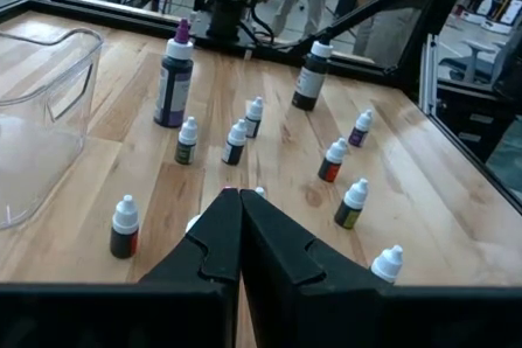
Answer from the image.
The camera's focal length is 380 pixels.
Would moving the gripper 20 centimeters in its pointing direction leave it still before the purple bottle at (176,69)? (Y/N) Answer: Y.
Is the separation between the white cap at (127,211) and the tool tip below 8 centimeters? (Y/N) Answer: N.
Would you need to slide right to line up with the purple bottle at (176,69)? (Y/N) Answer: N.
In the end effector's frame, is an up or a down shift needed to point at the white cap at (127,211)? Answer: Down.
